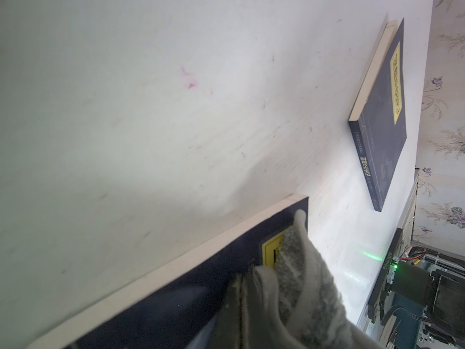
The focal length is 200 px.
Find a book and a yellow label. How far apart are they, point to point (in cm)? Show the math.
Book: at (377, 117), depth ≈ 20.4 cm
Yellow label: at (395, 61), depth ≈ 21.2 cm
Difference across the image ≈ 6.4 cm
Depth difference = 21.2 − 20.4 = 0.8 cm
Straight-line distance = √(difference across the image² + depth difference²) = √(6.4² + 0.8²) = 6.4 cm
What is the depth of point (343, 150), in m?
0.180
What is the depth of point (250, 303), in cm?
7.4
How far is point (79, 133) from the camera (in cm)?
5.7
